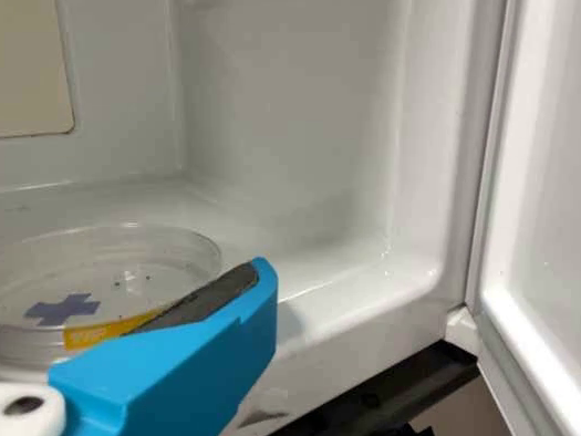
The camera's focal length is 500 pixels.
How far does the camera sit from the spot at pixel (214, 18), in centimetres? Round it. 34
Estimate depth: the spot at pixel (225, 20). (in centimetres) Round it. 33
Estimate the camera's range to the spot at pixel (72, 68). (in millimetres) 358
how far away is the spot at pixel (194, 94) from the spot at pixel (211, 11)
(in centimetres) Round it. 7
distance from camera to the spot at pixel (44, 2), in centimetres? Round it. 33
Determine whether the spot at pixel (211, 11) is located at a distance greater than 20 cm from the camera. yes
